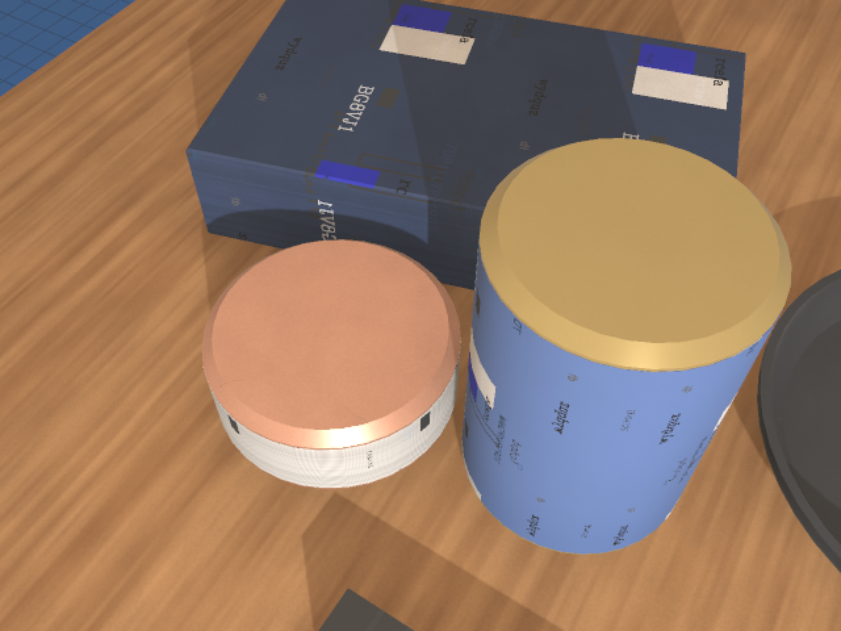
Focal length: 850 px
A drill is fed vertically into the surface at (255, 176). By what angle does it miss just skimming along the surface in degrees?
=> 0
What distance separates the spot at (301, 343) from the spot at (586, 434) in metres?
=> 0.105
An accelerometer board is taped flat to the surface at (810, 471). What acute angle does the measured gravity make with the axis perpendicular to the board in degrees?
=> 0
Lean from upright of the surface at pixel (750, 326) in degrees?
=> 45
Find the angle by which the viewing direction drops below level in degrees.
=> 52
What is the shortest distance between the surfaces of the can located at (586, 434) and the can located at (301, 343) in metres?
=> 0.005
